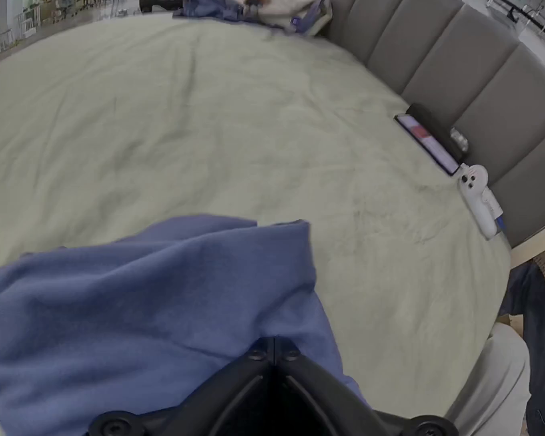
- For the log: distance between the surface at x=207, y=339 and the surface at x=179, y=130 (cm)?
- Around 17.2 cm, point to point.
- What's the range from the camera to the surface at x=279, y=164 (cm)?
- 19.6 cm or so.
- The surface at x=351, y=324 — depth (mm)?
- It's about 135 mm away.
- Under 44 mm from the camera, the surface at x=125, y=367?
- no
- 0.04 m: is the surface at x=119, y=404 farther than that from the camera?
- yes
